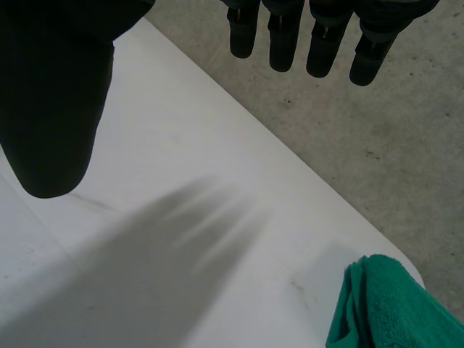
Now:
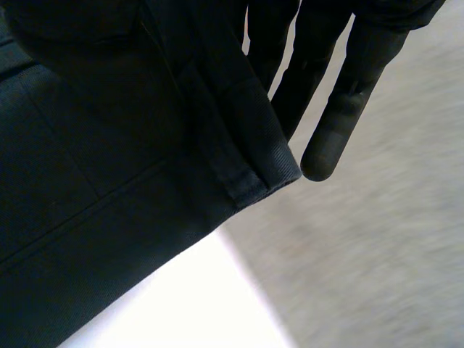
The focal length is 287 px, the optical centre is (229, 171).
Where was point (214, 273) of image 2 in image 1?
[311, 180]
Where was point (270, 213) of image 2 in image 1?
[352, 113]
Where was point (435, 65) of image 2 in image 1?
out of view
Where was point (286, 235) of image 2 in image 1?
[374, 129]
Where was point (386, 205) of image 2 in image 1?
out of view
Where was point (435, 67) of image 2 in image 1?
out of view
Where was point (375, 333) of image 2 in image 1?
out of view
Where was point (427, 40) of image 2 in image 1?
out of view
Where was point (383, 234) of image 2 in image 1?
out of view
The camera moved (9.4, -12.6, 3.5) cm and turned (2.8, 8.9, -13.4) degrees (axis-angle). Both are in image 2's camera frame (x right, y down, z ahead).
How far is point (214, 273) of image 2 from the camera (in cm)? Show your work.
In image 1: (311, 180)
Lens distortion: small
Corrected for the turn = (311, 180) rotated by (-2.8, -8.9, 13.4) degrees = (259, 207)
Disparity in y = 207 − 273 = -66 px
Pixels from centre = 207 − 171 = 36 px
Depth = (focal length × move down − pixels from centre × move ahead) ÷ disparity = (287 × (-12.6) − 36 × 3.5) ÷ (-66) = (-3616.2 − 126) ÷ (-66) = -3742.2 ÷ (-66) = 56.7 cm
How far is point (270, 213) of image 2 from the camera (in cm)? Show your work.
In image 1: (352, 113)
Lens distortion: small
Corrected for the turn = (352, 113) rotated by (-2.8, -8.9, 13.4) degrees = (310, 153)
Disparity in y = 153 − 213 = -60 px
Pixels from centre = 153 − 171 = -18 px
Depth = (focal length × move down − pixels from centre × move ahead) ÷ disparity = (287 × (-12.6) − (-18) × 3.5) ÷ (-60) = (-3616.2 − (-63)) ÷ (-60) = -3553.2 ÷ (-60) = 59.2 cm
